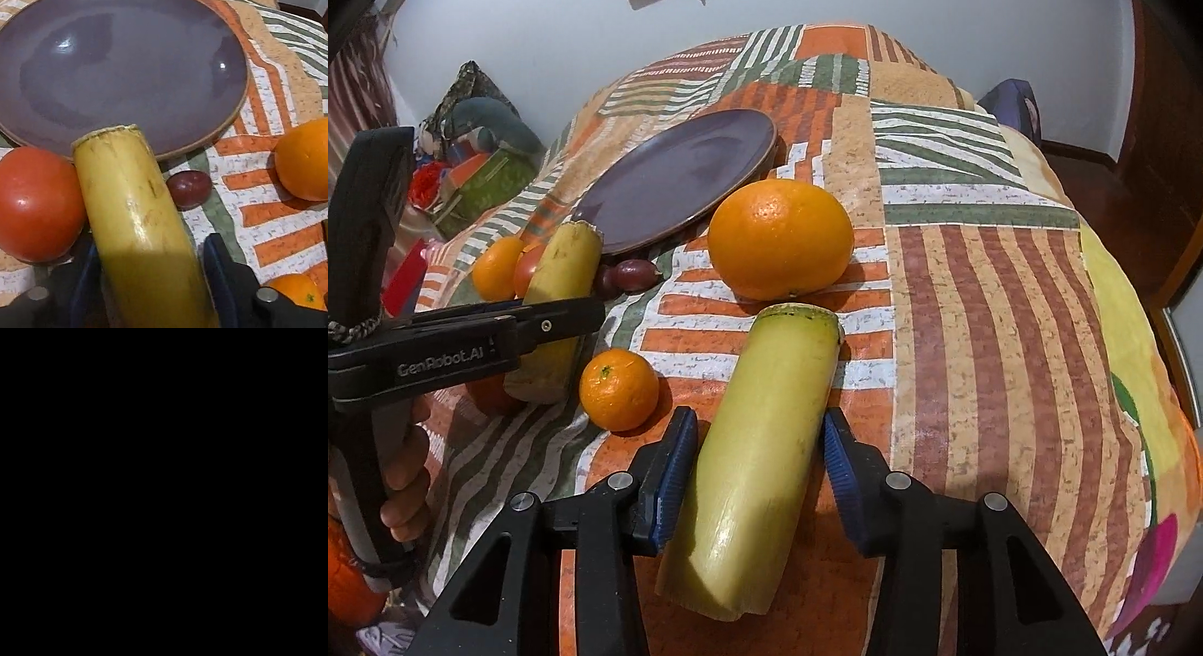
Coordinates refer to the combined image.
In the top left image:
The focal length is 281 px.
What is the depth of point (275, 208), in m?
0.153
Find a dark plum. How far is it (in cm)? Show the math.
Pixel: (189, 188)
Edge pixels: (183, 170), (198, 206)
Span in pixels = sqrt((198 - 183)^2 + (206 - 170)^2) = 39 px
True span ≈ 2.0 cm
Distance = focal length * true span / span in pixels = 281 * 2.0 / 39 = 14.4 cm
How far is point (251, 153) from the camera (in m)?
0.170
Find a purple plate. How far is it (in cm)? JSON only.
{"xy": [116, 58], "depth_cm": 19.2}
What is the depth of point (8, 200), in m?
0.097
